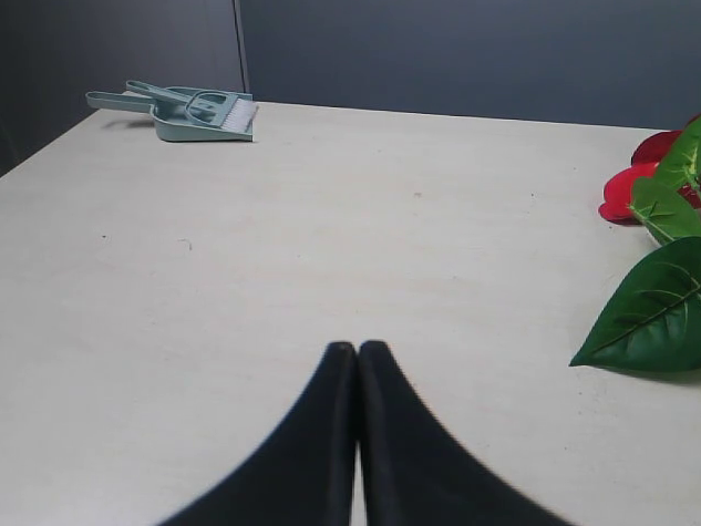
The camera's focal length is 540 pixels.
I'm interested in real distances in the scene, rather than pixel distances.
[request] What is the direct line distance between point (502, 90) and point (241, 369)? Answer in a sentence.
[reply] Going straight from point (502, 90) to point (241, 369) covers 56.5cm.
[request] Locate the dustpan with one point.
[reply] (192, 113)
[request] depth check: point (660, 272) beyond point (587, 494)? (yes/no)
[reply] yes
